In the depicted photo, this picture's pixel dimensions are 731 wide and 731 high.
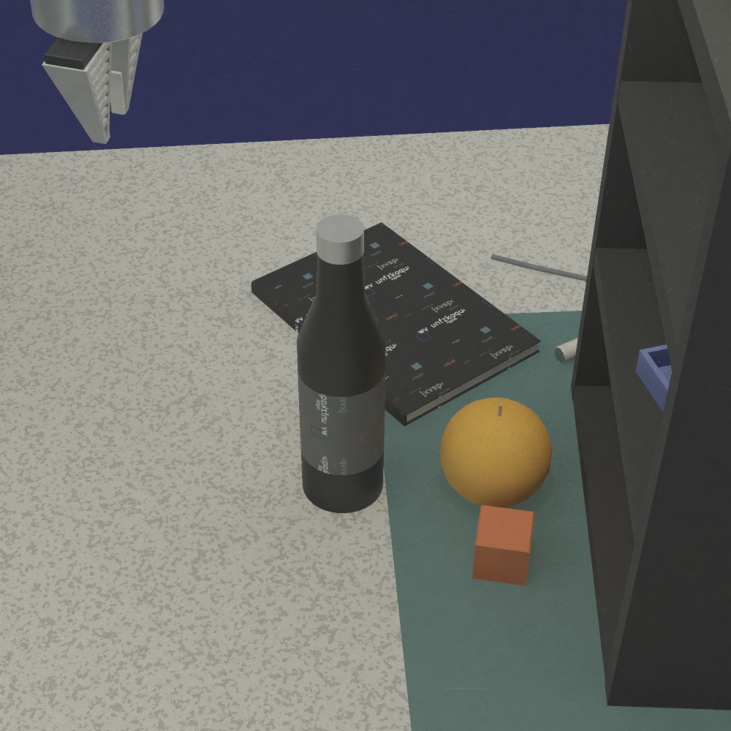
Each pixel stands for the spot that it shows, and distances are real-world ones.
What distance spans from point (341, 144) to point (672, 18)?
544mm

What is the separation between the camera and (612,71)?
3.074 metres

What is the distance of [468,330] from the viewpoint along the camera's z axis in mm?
1081

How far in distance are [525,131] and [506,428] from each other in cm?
51.7

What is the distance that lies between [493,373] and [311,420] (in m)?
0.215

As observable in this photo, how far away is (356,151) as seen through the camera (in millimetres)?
1306

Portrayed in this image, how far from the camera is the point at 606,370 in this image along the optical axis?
101.3cm

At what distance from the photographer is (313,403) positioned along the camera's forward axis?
88.3 cm

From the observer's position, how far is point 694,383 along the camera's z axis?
64.2cm

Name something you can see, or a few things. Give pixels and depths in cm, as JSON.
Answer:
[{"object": "book", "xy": [415, 322], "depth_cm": 108.8}]

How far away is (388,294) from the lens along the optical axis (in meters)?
1.115

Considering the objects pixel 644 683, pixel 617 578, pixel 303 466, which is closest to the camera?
pixel 644 683

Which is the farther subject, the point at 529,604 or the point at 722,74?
the point at 529,604

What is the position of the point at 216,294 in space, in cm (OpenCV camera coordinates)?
(-13.0, -6.1, 113.5)

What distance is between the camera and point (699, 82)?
0.845m

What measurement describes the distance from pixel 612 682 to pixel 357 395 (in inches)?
9.63

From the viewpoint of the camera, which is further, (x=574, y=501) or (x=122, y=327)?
(x=122, y=327)

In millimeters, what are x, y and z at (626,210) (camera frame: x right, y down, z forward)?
(182, -108, 913)
